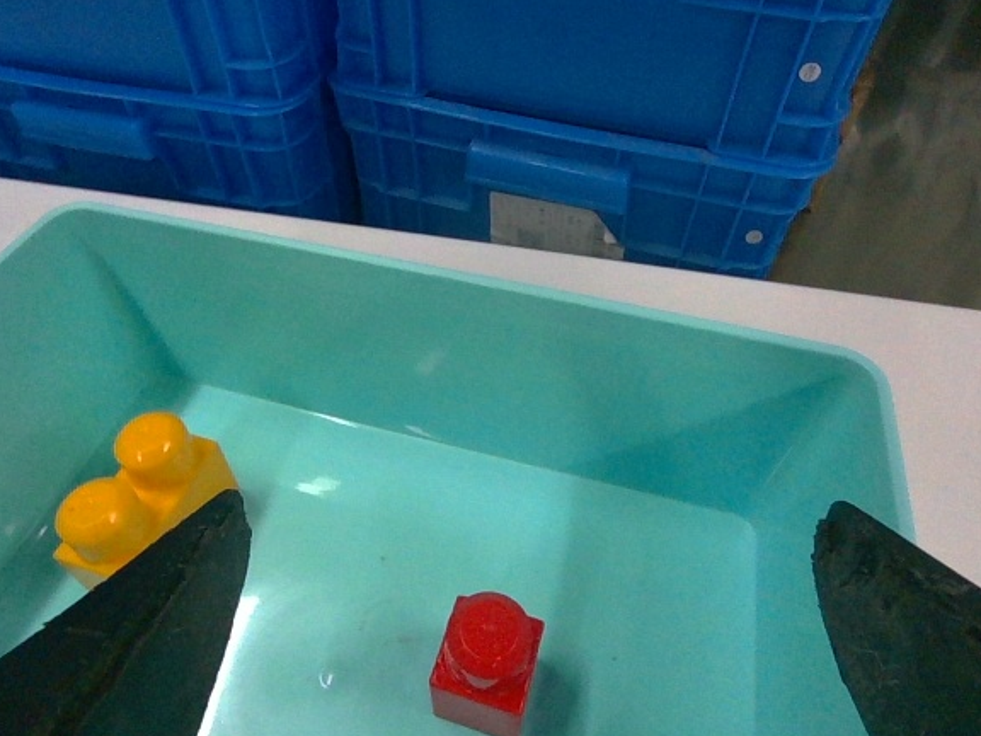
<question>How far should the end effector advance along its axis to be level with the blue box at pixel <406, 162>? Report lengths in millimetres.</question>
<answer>402 mm</answer>
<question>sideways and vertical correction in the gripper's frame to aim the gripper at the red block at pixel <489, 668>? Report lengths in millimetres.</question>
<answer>4 mm to the left, 109 mm down</answer>
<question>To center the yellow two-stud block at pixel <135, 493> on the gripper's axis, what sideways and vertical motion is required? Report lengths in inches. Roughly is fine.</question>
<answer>5 in to the left, 4 in down</answer>
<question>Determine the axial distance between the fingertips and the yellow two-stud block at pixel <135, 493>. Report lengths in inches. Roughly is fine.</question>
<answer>4 in</answer>
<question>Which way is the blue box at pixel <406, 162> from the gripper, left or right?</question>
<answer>Left</answer>
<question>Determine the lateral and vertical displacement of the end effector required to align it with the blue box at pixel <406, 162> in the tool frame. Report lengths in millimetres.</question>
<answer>60 mm to the left, 46 mm down</answer>
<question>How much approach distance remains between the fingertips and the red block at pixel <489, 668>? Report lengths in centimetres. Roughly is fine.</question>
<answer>5 cm</answer>
